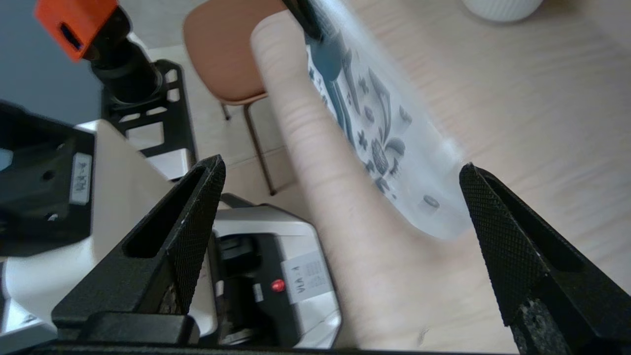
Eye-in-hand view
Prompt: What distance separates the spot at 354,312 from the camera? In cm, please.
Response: 25.4

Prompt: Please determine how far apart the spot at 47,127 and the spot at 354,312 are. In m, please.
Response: 0.268

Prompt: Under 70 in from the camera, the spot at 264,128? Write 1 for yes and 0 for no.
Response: 1

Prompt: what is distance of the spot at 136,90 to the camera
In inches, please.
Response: 21.3

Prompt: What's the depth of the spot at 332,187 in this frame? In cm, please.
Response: 29.6

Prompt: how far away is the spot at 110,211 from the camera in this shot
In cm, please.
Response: 24.0

